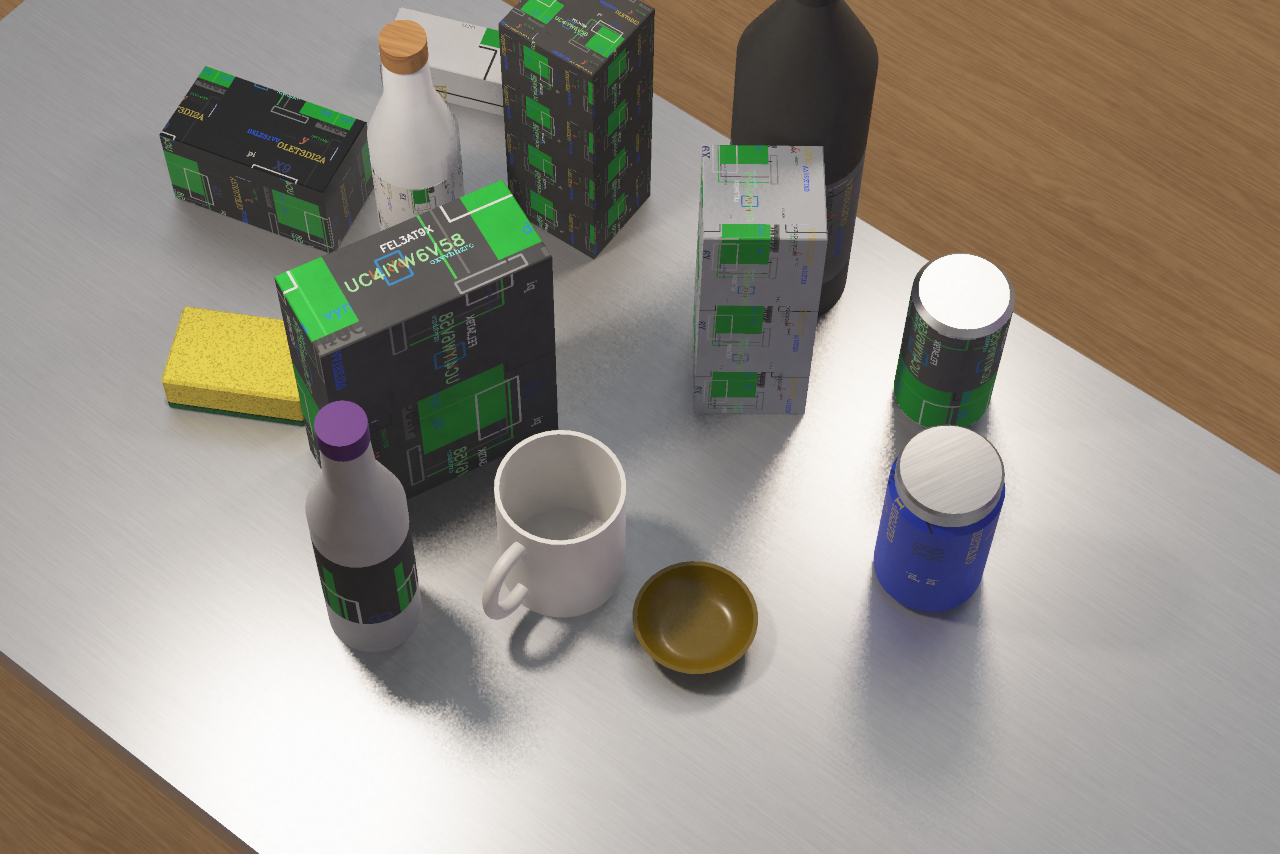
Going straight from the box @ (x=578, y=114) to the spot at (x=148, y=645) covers 0.44 metres.
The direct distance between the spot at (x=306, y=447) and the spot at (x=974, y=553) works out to 0.45 metres.
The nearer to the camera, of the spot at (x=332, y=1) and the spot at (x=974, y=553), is the spot at (x=974, y=553).
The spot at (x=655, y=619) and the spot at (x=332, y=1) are 0.57 metres apart.
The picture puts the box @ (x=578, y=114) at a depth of 1.56 metres.
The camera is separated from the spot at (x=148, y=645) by 1.53 metres.
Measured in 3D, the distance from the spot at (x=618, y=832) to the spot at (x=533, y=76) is 0.49 metres.
